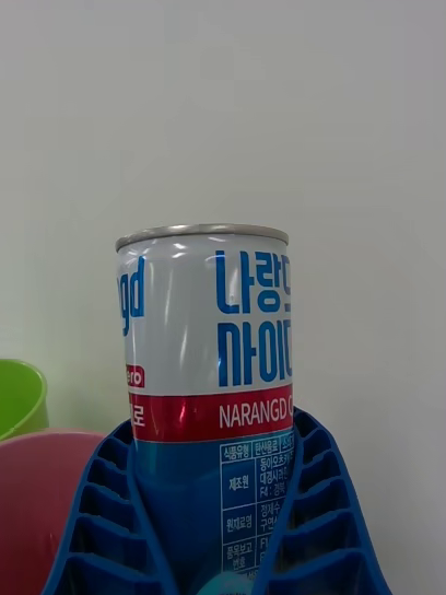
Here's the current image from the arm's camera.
Report the depth value at the pink bin near <20, 509>. A rough figure will do.
35 centimetres

Does pixel <432, 185> or pixel <30, 391> sit farther from the camera?
Pixel <30, 391>

In three-dimensional space, how far apart are pixel <319, 345> and the pink bin near <20, 509>? A rough figure will do.
28 centimetres

I'd like the distance from the camera to pixel <141, 187>. A rough figure will do.
39 centimetres

Range to pixel <370, 438>? A rough figure will do.
37 centimetres

From the camera, how far is pixel <278, 126>? A rough figure will do.
35 centimetres

